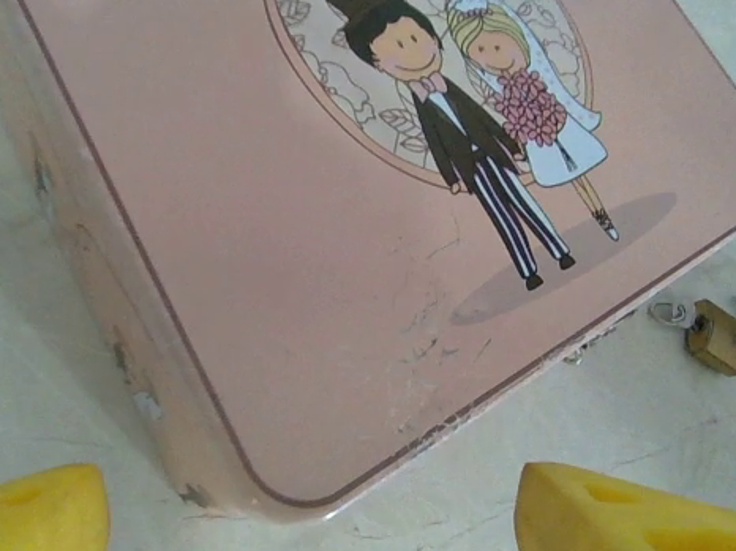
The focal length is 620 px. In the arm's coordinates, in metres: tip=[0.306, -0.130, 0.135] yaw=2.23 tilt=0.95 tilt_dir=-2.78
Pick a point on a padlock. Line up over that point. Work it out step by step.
Padlock: at (717, 337)
Going straight down, the gripper lands at: (249, 510)
Error right in the picture ≈ 0.250 m
Error up in the picture ≈ 0.084 m
Picture right, in the arm's axes = (cos(yaw), sin(yaw)) = (cos(2.23), sin(2.23)) = (-0.612, 0.790)
Picture up, in the arm's axes = (-sin(yaw), cos(yaw)) = (-0.790, -0.612)
Move = error right × picture right + error up × picture up = 0.250 × (-0.612, 0.790) + 0.084 × (-0.790, -0.612) = (-0.219, 0.146) m
New position = tip + move = (0.306, -0.130) + (-0.219, 0.146) = (0.087, 0.016) m
Length of the move = √((-0.219)² + 0.146²) = 0.263 m
Lined up to begin with (within 0.02 m)? 0.263 ≥ 0.02, so no
